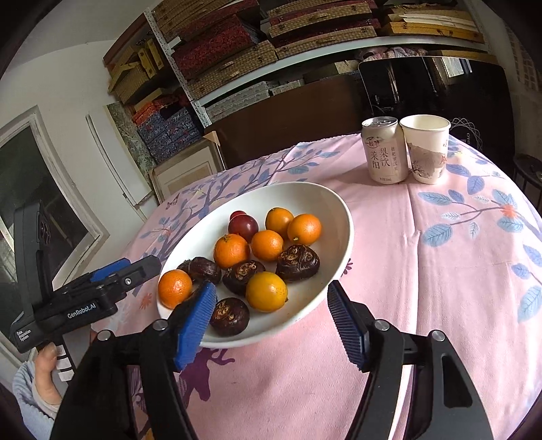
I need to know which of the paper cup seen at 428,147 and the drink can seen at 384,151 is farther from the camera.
drink can

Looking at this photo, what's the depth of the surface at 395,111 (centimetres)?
72.5

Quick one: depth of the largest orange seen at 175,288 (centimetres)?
20.5

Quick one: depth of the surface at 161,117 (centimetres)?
117.1

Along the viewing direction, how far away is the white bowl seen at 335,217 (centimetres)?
22.6

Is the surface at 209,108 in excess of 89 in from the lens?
no

